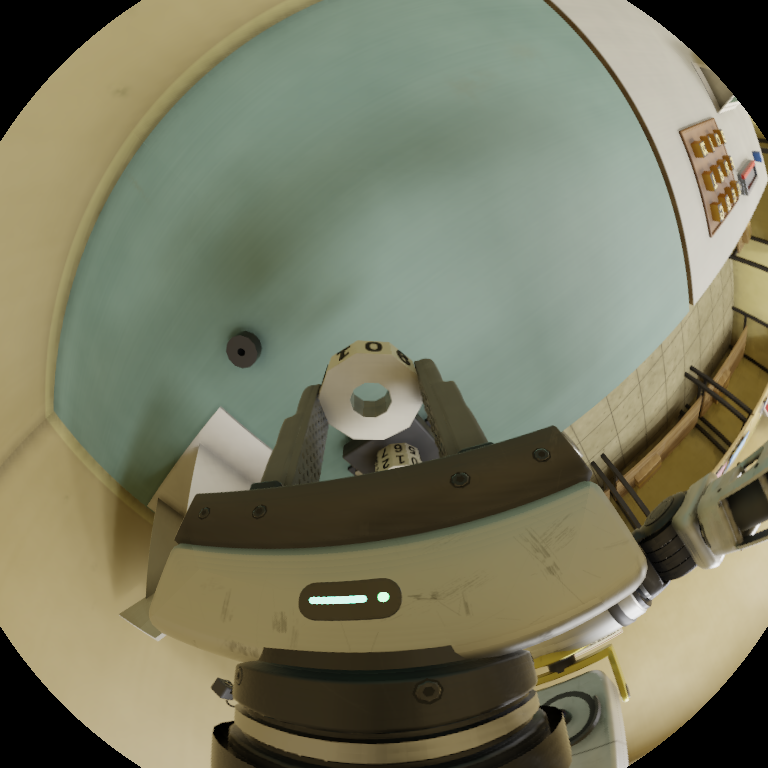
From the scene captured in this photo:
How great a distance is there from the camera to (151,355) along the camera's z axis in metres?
0.26

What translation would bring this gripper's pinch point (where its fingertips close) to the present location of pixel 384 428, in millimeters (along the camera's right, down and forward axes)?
(8, 23, -4)

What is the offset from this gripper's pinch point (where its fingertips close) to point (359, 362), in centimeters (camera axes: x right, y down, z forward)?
(-0.4, -1.2, -2.3)

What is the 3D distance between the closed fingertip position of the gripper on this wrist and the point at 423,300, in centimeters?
13.8

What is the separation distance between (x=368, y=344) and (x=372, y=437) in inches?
2.05

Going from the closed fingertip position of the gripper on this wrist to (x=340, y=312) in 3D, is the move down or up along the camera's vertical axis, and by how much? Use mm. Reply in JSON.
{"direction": "up", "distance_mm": 71}

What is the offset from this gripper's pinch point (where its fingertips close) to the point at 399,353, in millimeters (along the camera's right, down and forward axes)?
(15, -17, -14)

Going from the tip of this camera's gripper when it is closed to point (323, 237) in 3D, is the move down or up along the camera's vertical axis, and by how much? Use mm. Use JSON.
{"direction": "up", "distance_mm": 134}

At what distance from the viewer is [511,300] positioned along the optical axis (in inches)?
10.08

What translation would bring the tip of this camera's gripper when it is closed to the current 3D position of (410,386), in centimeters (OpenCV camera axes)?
(2.1, -0.1, -1.5)

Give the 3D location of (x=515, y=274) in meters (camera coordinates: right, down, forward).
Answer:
(0.135, -0.112, 0.243)

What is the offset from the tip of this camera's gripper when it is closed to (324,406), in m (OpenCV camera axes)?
(-0.023, 0.010, -0.013)

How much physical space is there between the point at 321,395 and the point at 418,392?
1.95 inches

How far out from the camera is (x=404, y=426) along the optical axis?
149 millimetres

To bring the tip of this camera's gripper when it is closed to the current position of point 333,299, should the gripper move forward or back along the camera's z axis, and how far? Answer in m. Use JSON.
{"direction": "forward", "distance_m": 0.096}

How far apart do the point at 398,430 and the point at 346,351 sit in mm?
52

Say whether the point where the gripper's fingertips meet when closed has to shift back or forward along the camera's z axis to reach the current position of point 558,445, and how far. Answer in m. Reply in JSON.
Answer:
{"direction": "back", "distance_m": 0.096}

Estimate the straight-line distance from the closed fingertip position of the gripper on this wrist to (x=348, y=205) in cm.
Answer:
17.1

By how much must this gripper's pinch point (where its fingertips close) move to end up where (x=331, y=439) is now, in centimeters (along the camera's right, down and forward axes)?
(-5.7, 6.6, 17.4)

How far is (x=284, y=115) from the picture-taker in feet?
0.51
